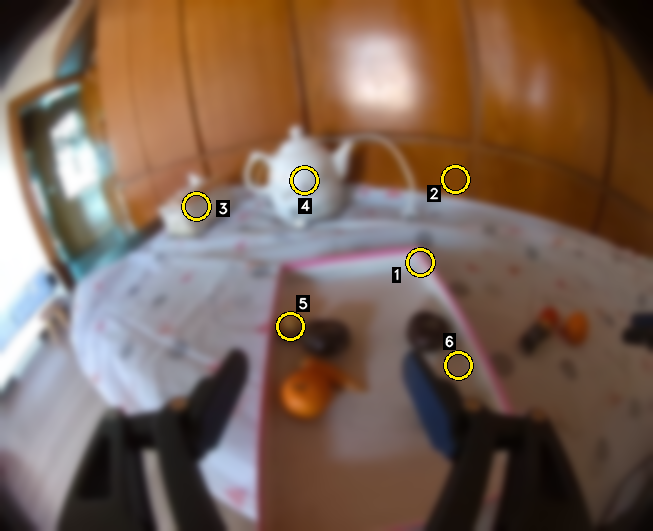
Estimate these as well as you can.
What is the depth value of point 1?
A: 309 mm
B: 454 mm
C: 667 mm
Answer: A
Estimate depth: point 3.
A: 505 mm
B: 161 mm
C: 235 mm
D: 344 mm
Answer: A
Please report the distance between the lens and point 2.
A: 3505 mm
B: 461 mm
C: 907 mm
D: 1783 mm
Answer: B
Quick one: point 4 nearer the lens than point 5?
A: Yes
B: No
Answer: B
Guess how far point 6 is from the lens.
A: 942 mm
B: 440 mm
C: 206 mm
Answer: C
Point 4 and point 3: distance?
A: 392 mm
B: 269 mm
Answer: B
